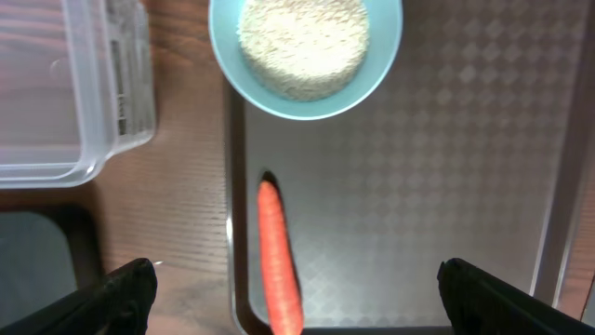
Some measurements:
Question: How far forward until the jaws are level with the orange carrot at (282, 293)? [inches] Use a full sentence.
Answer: The gripper's remaining advance to be level with the orange carrot at (282, 293) is 4.2 in.

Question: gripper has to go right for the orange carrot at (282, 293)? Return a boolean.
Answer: false

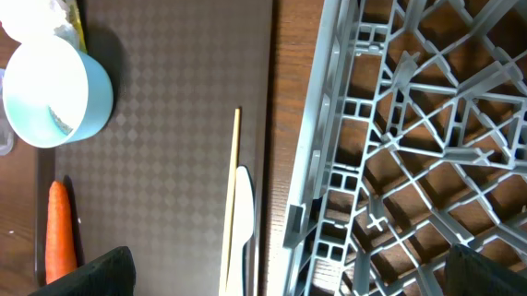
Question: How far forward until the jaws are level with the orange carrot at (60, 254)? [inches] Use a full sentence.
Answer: The gripper's remaining advance to be level with the orange carrot at (60, 254) is 7.9 in.

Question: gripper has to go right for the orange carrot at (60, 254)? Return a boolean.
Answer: false

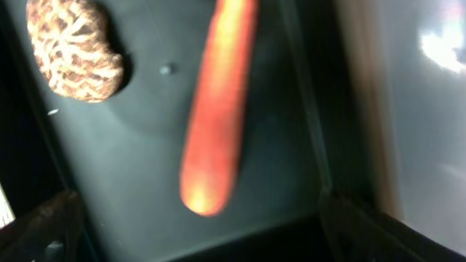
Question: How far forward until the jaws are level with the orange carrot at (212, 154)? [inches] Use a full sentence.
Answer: The gripper's remaining advance to be level with the orange carrot at (212, 154) is 3.0 in.

